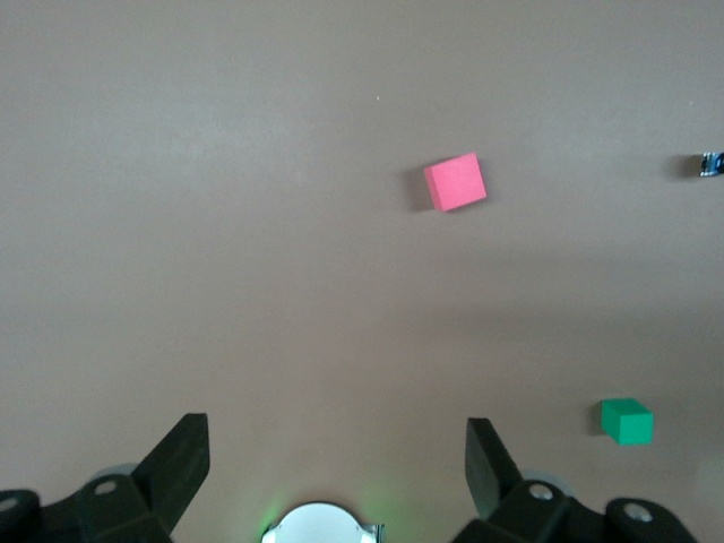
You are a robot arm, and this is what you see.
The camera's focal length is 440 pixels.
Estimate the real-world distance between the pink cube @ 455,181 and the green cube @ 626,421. around 44.3 centimeters
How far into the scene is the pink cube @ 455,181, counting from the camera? around 56.4 centimeters
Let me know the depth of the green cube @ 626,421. around 64.8 centimeters
